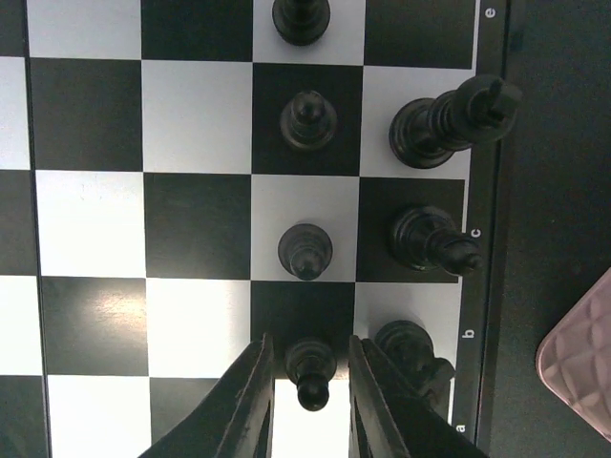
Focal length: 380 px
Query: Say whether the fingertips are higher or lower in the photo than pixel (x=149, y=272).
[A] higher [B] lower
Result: B
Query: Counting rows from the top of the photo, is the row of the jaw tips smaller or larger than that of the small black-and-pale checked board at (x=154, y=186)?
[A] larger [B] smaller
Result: A
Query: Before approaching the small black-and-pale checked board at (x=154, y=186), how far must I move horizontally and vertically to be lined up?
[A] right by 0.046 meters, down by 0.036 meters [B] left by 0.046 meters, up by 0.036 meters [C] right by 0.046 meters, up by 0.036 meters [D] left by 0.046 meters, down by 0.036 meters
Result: B
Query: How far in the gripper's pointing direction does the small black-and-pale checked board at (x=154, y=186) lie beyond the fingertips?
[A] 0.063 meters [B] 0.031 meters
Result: B
